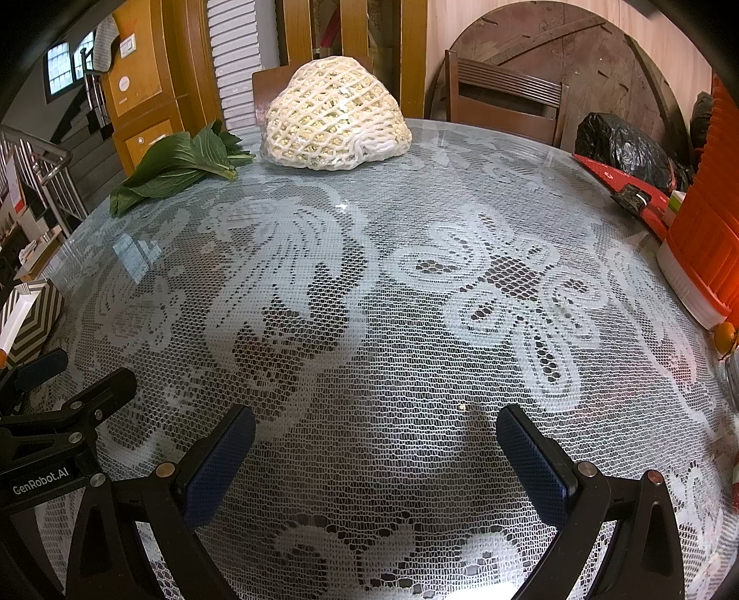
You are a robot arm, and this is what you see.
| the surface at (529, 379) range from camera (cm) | 12.9 |
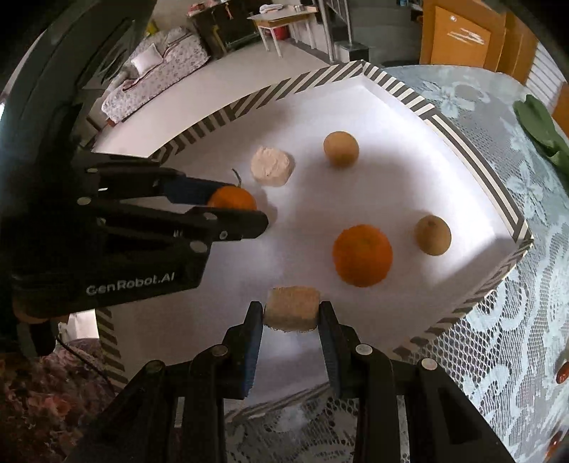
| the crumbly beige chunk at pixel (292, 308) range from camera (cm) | 11.4 |
